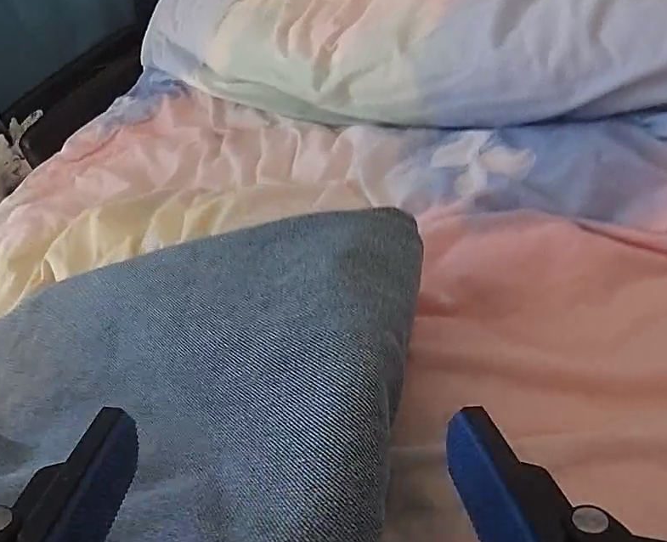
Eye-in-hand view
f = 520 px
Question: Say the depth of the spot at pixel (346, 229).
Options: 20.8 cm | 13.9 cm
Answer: 20.8 cm

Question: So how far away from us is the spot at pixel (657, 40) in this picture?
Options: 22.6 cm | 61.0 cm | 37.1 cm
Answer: 22.6 cm

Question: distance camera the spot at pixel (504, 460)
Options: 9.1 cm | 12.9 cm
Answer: 9.1 cm

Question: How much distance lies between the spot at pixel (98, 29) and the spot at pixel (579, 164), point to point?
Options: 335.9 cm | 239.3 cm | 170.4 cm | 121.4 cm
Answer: 170.4 cm

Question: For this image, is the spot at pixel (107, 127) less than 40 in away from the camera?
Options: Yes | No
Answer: Yes

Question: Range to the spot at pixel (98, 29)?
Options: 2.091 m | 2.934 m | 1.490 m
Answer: 1.490 m

